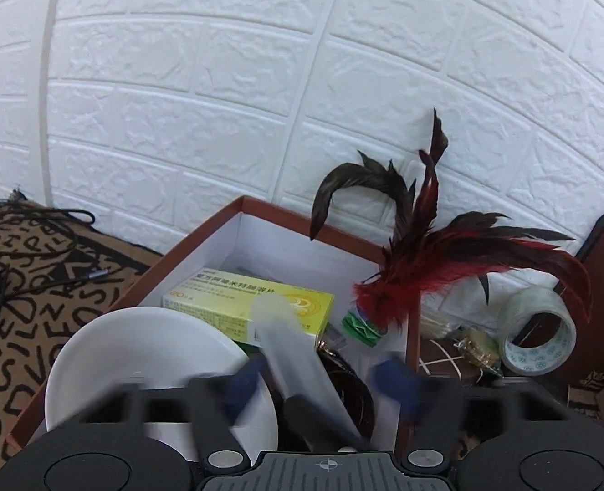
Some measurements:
distance camera the spot at [501, 323]
[millimetres] Answer: 306 mm
What is the distance between the camera and the spot at [334, 227] (millimetres)? Answer: 325 mm
Which of these is closer to the viewer: the spot at [487, 284] or the spot at [433, 75]? Answer: the spot at [433, 75]
Tell me the distance from the viewpoint to the spot at [536, 211]. [millimetres] Answer: 270 mm
Please tell me the depth of the spot at [548, 33] as seen from the camera. [millimetres] Answer: 187 mm
